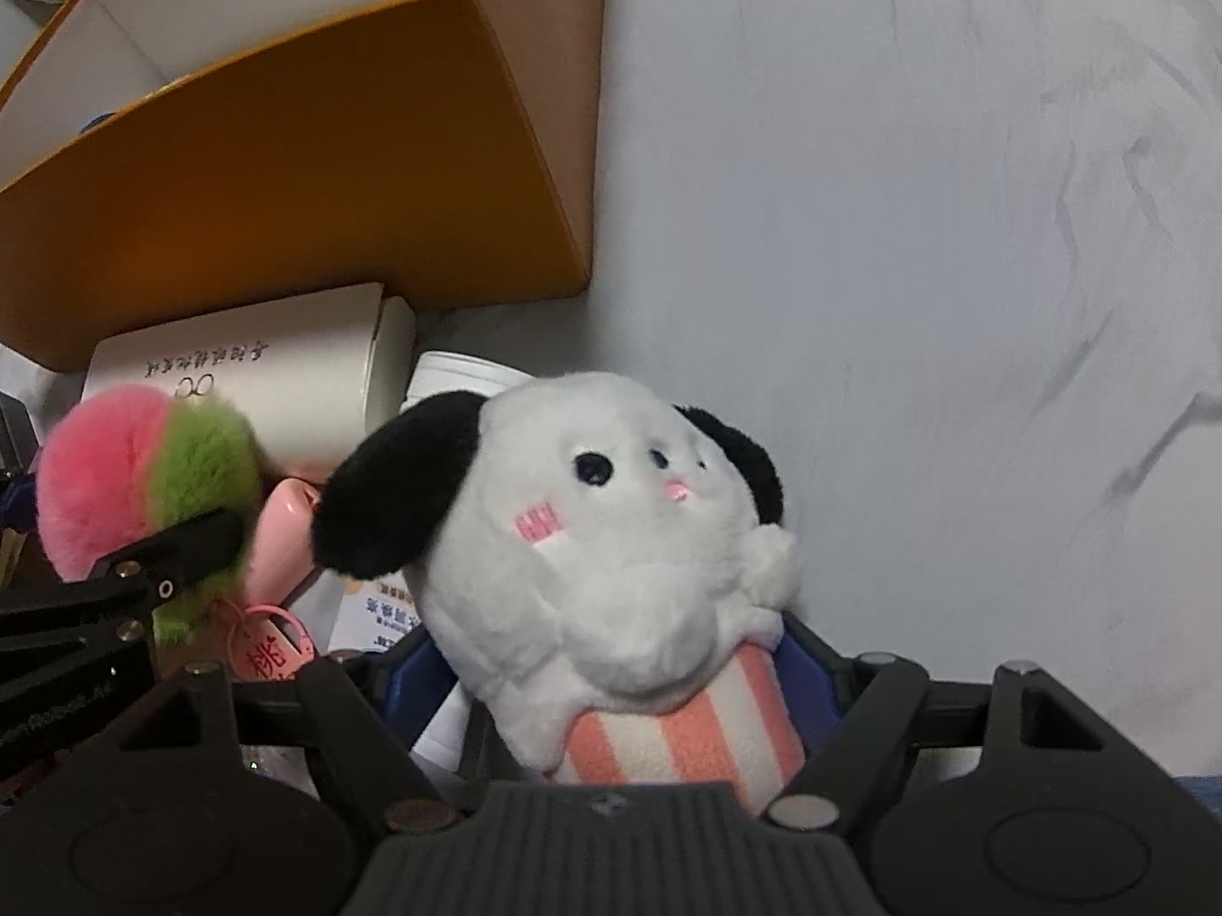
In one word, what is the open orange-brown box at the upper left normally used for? Storage
Planning a pinch grasp: is the white dog plush at column 615, row 545 narrower than the 0.037 meters finger gap? True or false? False
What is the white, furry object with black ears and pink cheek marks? A plush dog toy
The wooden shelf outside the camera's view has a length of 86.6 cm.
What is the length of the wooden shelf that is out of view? 86.6 cm
Distance between the white dog plush at column 615, row 545 and the orange box at column 318, row 171 please
In m, please. The 3D distance between the white dog plush at column 615, row 545 and the orange box at column 318, row 171 comes to 0.117 meters.
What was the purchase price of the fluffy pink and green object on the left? The photo cannot show its price.
